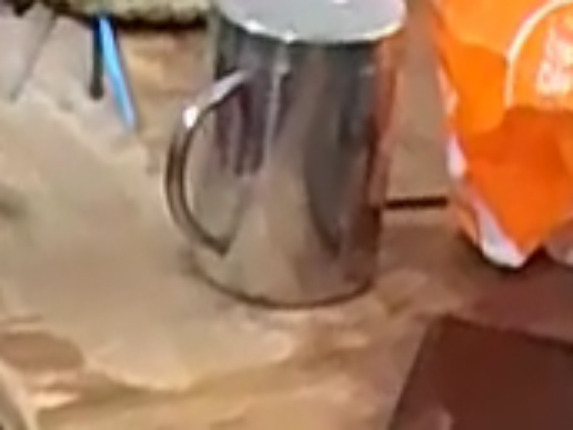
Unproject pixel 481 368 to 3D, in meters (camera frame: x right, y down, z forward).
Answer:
(0.080, 0.063, 0.786)

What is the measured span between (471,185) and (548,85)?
0.228ft

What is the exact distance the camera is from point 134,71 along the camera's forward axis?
989 mm

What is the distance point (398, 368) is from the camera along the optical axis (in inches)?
28.60

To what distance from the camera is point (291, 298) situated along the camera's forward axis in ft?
2.525

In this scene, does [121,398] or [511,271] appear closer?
[121,398]

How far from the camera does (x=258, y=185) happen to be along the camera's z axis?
789 millimetres

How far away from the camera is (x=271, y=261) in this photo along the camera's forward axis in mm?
784

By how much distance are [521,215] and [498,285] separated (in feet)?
0.100

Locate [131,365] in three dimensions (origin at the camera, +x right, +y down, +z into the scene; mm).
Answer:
(-57, 55, 710)

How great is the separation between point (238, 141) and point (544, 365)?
6.08 inches

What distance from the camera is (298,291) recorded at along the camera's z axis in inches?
30.36

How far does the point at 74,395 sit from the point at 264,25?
6.30 inches

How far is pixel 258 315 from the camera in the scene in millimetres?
756

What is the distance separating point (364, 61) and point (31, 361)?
6.70 inches

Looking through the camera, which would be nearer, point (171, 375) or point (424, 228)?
point (171, 375)

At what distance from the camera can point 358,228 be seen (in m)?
0.801

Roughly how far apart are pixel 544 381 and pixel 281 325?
0.117 m

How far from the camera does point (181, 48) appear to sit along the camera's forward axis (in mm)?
993

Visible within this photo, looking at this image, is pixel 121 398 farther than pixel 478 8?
No

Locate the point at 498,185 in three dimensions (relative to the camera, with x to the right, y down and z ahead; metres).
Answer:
(0.086, -0.012, 0.773)
